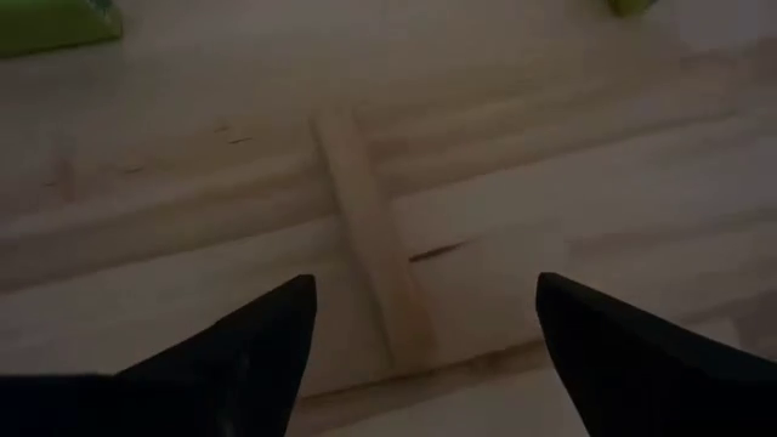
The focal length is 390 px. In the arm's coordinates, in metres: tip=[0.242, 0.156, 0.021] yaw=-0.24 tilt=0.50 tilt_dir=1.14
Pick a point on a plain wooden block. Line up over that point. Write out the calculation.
Plain wooden block: pixel (378, 262)
Going straight down, the gripper lands at: (414, 288)
Gap right in the image ~ -0.012 m
Gap up in the image ~ 0.008 m
Image right, in the arm's axes = (cos(yaw), sin(yaw)) = (cos(-0.24), sin(-0.24)) = (0.971, -0.238)
Image up, in the arm's axes = (-sin(yaw), cos(yaw)) = (0.238, 0.971)
Move = gap right * image right + gap up * image up = -0.012 * (0.971, -0.238) + 0.008 * (0.238, 0.971) = (-0.010, 0.011) m
New position = tip + move = (0.242, 0.156) + (-0.010, 0.011) = (0.232, 0.167) m
Length of the move = sqrt((-0.010)**2 + 0.011**2) = 0.015 m
Already lined up (within 0.02 m)? 0.015 < 0.02, so yes
